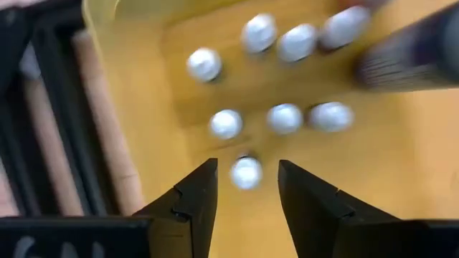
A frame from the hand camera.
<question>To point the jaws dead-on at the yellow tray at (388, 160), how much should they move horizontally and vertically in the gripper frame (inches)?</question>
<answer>4.1 in to the right and 0.9 in down.</answer>
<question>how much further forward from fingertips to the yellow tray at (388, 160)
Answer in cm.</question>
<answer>Approx. 5.4 cm.</answer>
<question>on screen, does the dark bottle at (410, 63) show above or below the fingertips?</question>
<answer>Above.</answer>
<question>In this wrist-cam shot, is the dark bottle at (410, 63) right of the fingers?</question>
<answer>Yep.</answer>
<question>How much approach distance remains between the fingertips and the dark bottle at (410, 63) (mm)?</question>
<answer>Approx. 14 mm.</answer>
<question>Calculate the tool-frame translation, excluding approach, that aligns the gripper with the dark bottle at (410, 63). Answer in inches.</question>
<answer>2.9 in to the right and 1.9 in up.</answer>
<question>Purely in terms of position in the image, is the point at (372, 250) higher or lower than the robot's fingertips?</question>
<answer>Lower.</answer>
